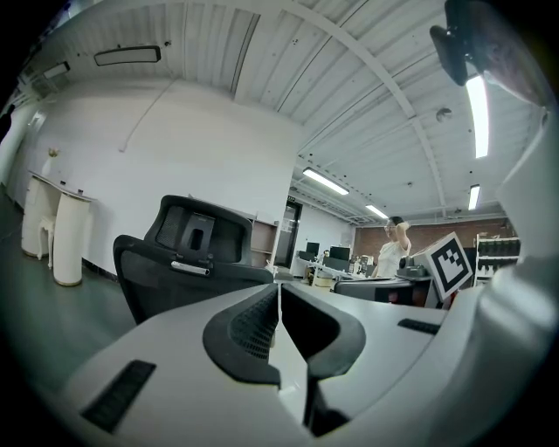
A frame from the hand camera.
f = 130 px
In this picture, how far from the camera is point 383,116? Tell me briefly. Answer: Point 383,116 sits about 4.0 ft away.
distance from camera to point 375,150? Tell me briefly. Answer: 6.2 ft, roughly.
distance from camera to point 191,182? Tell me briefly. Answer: It's roughly 3.7 ft from the lens.
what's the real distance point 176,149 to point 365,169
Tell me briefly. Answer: My estimate is 10.7 ft.
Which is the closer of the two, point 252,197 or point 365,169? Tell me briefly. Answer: Point 252,197 is closest.
